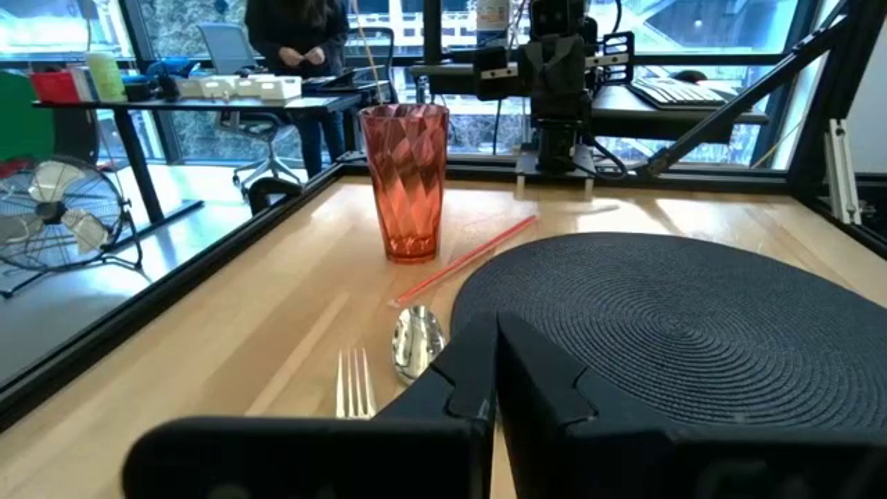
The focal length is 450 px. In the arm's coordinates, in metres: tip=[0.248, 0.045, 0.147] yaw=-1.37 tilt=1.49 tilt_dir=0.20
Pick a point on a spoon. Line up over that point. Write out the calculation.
Spoon: at (420, 341)
Going straight down, the gripper lands: below the picture
Error right in the picture ≈ -0.032 m
Error up in the picture ≈ 0.203 m
Picture right, in the arm's axes = (cos(yaw), sin(yaw)) = (cos(-1.37), sin(-1.37)) = (0.199, -0.980)
Picture up, in the arm's axes = (-sin(yaw), cos(yaw)) = (0.980, 0.199)
Move = error right × picture right + error up × picture up = -0.032 × (0.199, -0.980) + 0.203 × (0.980, 0.199) = (0.193, 0.072) m
New position = tip + move = (0.248, 0.045) + (0.193, 0.072) = (0.441, 0.117) m
Distance to move = √(0.193² + 0.072²) = 0.206 m
Lined up before the move (within 0.02 m)? 0.206 ≥ 0.02, so no
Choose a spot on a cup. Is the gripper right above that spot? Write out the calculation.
Cup: at (405, 126)
Going straight down, the gripper lands: below the picture
Error right in the picture ≈ -0.054 m
Error up in the picture ≈ 0.364 m
Picture right, in the arm's axes = (cos(yaw), sin(yaw)) = (cos(-1.37), sin(-1.37)) = (0.199, -0.980)
Picture up, in the arm's axes = (-sin(yaw), cos(yaw)) = (0.980, 0.199)
Move = error right × picture right + error up × picture up = -0.054 × (0.199, -0.980) + 0.364 × (0.980, 0.199) = (0.346, 0.125) m
New position = tip + move = (0.248, 0.045) + (0.346, 0.125) = (0.594, 0.170) m
Distance to move = √(0.346² + 0.125²) = 0.368 m
Lined up (within 0.02 m)? 0.368 ≥ 0.02, so no
